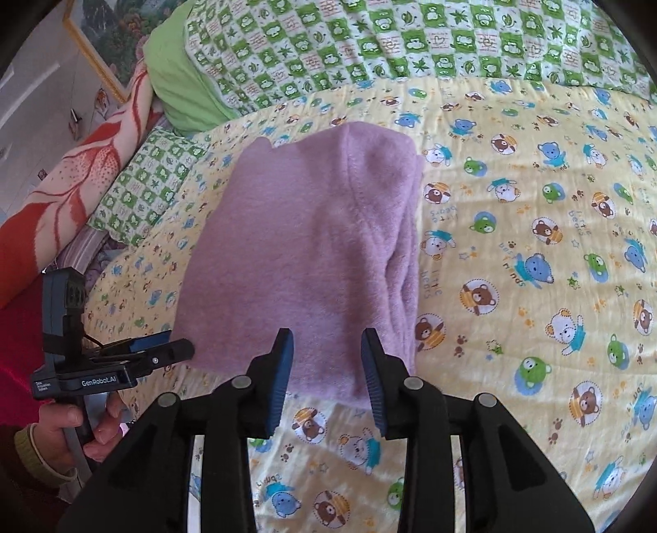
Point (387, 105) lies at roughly 328 mm from the camera.
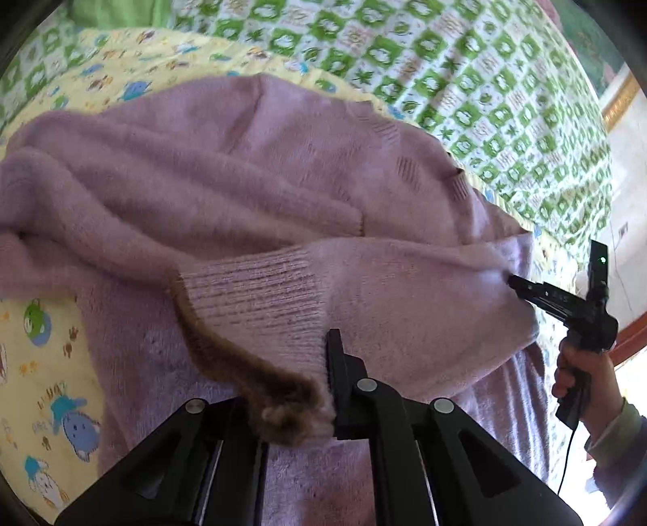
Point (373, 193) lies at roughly 198 mm from the camera.
